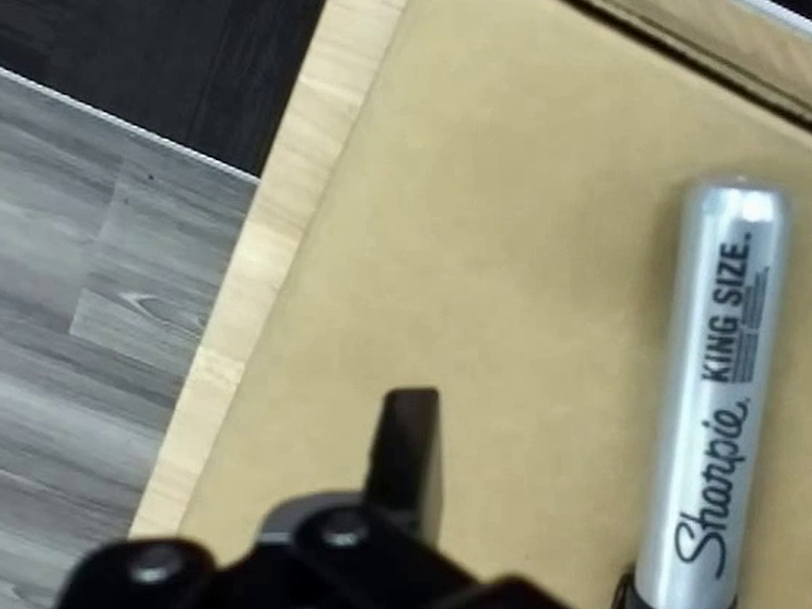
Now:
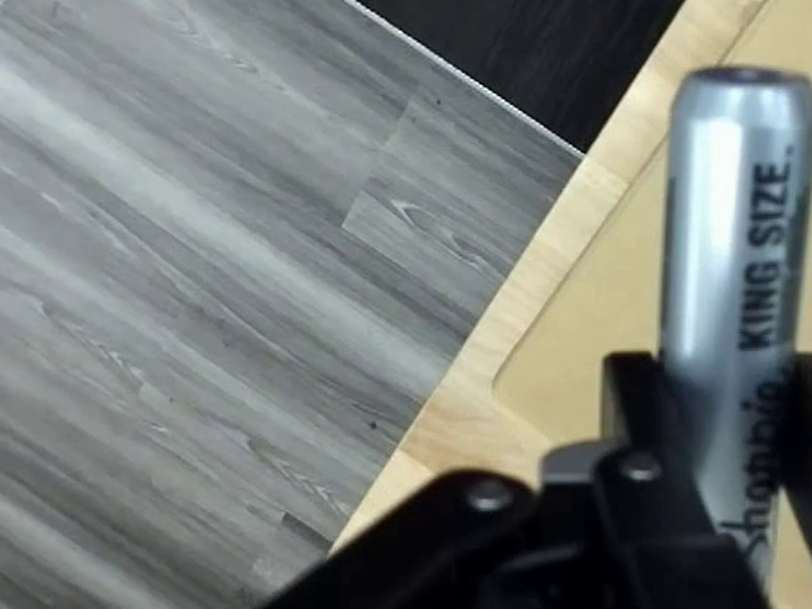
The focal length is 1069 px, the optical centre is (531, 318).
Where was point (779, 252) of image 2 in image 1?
moved
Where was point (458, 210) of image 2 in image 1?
[199, 291]
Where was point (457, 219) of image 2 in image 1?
[199, 301]
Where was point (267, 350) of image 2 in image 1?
[13, 485]
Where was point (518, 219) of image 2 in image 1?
hidden
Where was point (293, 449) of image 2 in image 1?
hidden
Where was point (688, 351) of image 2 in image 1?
moved
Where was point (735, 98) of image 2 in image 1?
moved
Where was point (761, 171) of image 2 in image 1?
moved
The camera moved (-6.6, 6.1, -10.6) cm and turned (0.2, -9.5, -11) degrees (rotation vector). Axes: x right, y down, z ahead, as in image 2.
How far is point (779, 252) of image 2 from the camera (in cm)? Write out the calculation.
Match in image 1: it moved, so can't triangulate
Depth ≈ 15.2 cm
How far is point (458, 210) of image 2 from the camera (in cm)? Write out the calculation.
Match in image 1: (199, 291)
Lens distortion: small
Without the rotation = (199, 291) rotated by (-0.2, 9.5, 11) degrees = (395, 252)
Disparity in x = 395 − 458 = -63 px
Pixels from centre = 395 − 531 = -136 px
Depth = (focal length × move right − pixels from centre × move ahead) ÷ disparity = (1069 × (-6.6) − (-136) × (-10.6)) ÷ (-63) = (-7055.4 − 1441.6) ÷ (-63) = -8497 ÷ (-63) = 134.9 cm
